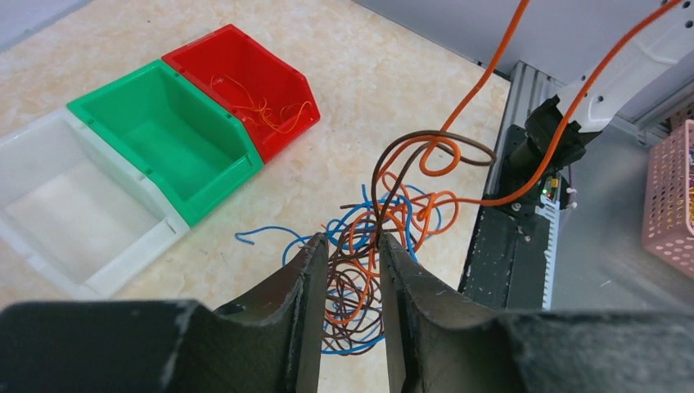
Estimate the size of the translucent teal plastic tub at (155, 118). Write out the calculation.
True span ≈ 18.4 cm
Opposite edges: (117, 80), (232, 190)
Span in pixels = √((232 − 117)² + (190 − 80)²) = 159 px
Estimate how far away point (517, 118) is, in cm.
68.2
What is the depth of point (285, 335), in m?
0.061
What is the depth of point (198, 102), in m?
0.434
